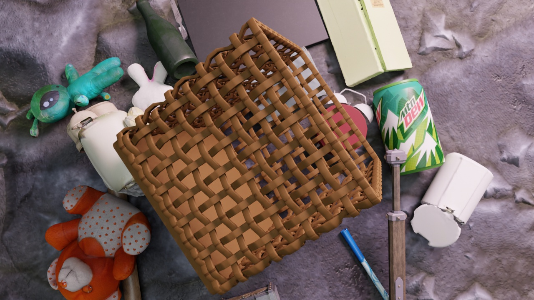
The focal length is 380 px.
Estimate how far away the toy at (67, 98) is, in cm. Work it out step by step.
Edge pixels: (26, 118), (122, 68)
Actual size ≈ 18.5 cm
Size in pixels = √((122 − 26)² + (118 − 68)²) = 108 px
Distance from the camera = focal length × actual size ÷ size in pixels = 380 × 18.5 ÷ 108 = 65.1 cm
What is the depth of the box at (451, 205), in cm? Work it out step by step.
Edge pixels: (476, 162), (428, 245)
Actual size ≈ 15.3 cm
Size in pixels = √((476 − 428)² + (245 − 162)²) = 96 px
Distance from the camera = focal length × actual size ÷ size in pixels = 380 × 15.3 ÷ 96 = 60.6 cm
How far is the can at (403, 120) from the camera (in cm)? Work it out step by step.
Edge pixels: (392, 83), (420, 171)
Actual size ≈ 15.2 cm
Size in pixels = √((420 − 392)² + (171 − 83)²) = 92 px
Distance from the camera = focal length × actual size ÷ size in pixels = 380 × 15.2 ÷ 92 = 62.8 cm
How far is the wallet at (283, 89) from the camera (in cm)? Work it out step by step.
Edge pixels: (254, 100), (312, 73)
Actual size ≈ 11.1 cm
Size in pixels = √((312 − 254)² + (100 − 73)²) = 64 px
Distance from the camera = focal length × actual size ÷ size in pixels = 380 × 11.1 ÷ 64 = 65.9 cm
